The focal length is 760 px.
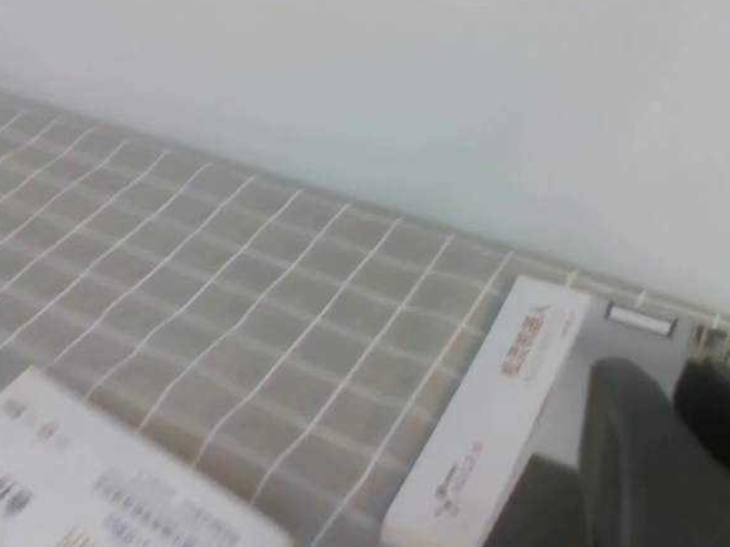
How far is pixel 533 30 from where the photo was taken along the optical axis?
447 mm

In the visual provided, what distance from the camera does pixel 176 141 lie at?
704mm

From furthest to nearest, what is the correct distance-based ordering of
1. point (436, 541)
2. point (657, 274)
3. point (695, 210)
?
1. point (657, 274)
2. point (695, 210)
3. point (436, 541)

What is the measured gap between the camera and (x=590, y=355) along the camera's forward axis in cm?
48.8

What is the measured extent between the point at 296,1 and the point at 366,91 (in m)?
0.076

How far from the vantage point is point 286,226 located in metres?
0.611

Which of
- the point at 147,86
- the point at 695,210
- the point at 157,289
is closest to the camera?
the point at 695,210

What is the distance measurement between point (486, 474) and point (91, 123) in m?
0.522

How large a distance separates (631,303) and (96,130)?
20.15 inches

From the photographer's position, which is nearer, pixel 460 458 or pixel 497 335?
pixel 460 458

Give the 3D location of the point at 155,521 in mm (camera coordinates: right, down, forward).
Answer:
(-112, 133, 408)

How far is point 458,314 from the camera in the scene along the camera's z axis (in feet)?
1.720

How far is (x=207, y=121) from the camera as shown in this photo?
2.167 ft

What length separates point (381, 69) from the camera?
0.524 m

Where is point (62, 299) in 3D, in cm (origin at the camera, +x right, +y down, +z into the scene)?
(-22.4, 2.0, 56.8)

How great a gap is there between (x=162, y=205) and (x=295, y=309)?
6.98 inches

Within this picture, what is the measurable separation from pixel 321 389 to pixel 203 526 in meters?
0.121

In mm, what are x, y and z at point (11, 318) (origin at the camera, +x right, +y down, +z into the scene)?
(-255, 33, 555)

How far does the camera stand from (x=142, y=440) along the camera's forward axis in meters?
0.444

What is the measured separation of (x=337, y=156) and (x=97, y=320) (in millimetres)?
221

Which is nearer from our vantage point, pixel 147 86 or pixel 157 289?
pixel 157 289

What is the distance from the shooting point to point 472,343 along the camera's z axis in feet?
1.655

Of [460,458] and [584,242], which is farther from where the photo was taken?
[584,242]
